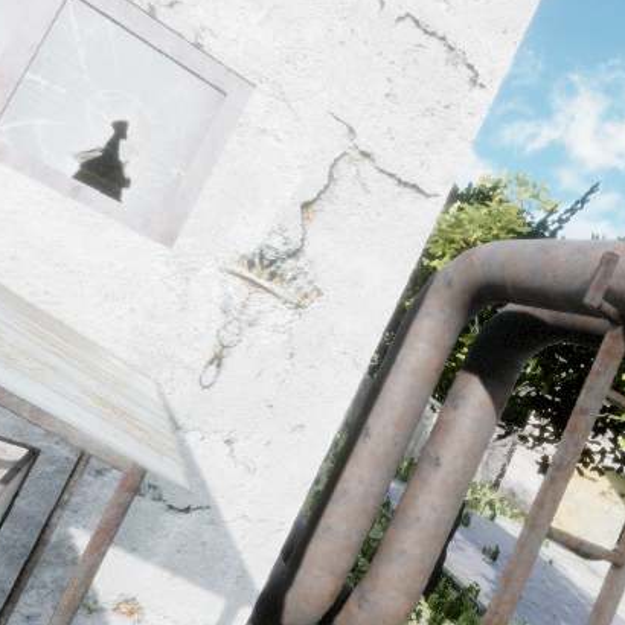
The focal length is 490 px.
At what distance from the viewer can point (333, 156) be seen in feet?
12.2

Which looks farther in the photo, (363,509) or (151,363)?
(363,509)

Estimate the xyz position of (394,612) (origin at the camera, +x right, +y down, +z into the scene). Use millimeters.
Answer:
(816, 3029, 5188)

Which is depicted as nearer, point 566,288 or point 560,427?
point 566,288

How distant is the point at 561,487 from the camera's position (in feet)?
11.1

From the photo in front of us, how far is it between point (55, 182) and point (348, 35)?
2.39m

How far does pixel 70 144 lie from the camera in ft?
61.3

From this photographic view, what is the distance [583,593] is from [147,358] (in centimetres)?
1948

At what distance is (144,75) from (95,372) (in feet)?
29.5

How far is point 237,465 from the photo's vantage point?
3.80 metres

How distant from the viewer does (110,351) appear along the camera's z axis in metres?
3.32

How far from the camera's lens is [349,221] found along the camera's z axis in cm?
387

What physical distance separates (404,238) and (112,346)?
2433 millimetres

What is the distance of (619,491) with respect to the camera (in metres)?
23.4

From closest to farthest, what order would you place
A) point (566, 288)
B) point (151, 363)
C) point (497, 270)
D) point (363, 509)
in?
point (151, 363)
point (566, 288)
point (497, 270)
point (363, 509)

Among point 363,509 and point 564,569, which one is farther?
point 564,569

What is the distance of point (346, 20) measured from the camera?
3.61m

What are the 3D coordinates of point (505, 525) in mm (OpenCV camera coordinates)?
(8498, 9344, 22548)

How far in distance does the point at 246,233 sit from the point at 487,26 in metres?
2.78

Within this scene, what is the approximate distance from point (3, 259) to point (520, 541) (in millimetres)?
3814

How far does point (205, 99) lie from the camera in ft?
30.7

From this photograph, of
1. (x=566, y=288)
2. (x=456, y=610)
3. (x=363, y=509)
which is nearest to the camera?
(x=566, y=288)

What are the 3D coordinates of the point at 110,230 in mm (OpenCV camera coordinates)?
(-1362, -556, 3202)
